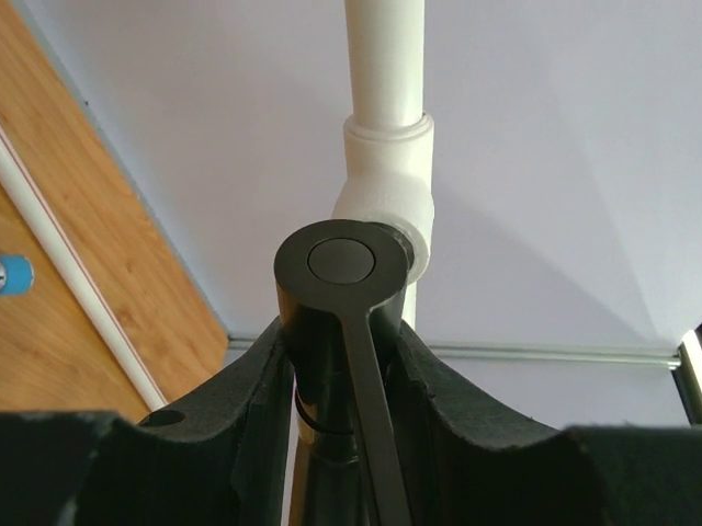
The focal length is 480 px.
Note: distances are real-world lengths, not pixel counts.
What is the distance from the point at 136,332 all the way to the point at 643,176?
731 millimetres

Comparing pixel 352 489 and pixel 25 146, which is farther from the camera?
pixel 25 146

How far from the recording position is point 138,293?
0.686 metres

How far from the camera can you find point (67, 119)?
1.757 ft

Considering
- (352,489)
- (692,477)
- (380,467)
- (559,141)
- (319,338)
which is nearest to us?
(692,477)

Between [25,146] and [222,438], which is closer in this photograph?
[222,438]

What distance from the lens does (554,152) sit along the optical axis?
1.986 feet

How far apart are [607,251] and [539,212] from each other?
15.5 cm

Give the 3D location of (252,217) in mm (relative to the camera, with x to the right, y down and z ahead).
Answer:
(-154, -71, 741)

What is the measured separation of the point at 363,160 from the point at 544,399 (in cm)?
94.6

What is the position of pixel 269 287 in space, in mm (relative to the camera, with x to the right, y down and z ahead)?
(-156, 47, 901)

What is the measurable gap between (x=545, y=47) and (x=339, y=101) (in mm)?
230

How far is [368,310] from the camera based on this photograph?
3.91 inches

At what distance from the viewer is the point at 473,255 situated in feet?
2.570

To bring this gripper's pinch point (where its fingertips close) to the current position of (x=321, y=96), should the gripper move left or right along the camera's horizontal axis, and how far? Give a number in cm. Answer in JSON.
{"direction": "left", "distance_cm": 3.2}

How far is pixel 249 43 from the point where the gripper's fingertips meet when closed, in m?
0.457

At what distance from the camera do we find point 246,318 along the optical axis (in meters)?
1.002

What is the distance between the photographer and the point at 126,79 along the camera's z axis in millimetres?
560

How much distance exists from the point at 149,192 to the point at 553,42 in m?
0.571

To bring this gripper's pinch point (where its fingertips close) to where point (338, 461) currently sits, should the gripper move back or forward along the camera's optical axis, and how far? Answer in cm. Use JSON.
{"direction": "back", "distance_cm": 2.1}

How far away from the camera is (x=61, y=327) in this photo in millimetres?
531

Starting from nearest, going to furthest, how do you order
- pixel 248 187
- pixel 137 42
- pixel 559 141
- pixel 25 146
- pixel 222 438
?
pixel 222 438 → pixel 25 146 → pixel 137 42 → pixel 559 141 → pixel 248 187

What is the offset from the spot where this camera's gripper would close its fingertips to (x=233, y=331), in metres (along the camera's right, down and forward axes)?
(-0.261, 0.134, 0.906)

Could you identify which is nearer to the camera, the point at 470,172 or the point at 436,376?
the point at 436,376

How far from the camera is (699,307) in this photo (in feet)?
2.801

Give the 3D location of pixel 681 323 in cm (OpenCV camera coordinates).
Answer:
(63.2, 11.7, 90.4)

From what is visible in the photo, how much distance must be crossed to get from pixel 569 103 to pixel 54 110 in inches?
22.86
